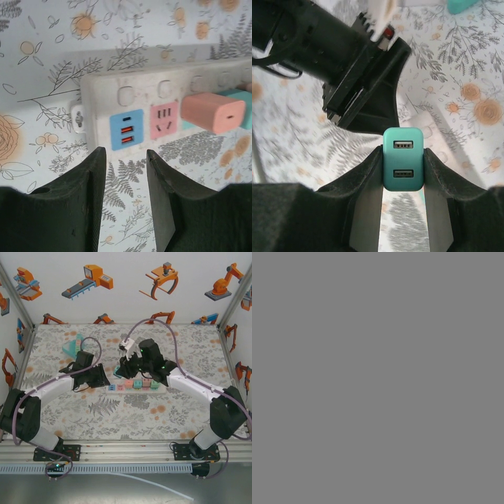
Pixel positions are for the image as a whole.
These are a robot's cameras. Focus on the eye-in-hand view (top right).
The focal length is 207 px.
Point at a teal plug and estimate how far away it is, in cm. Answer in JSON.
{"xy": [403, 157], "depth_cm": 12.8}
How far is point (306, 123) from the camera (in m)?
0.37
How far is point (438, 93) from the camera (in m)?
0.34
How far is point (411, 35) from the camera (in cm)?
37.3
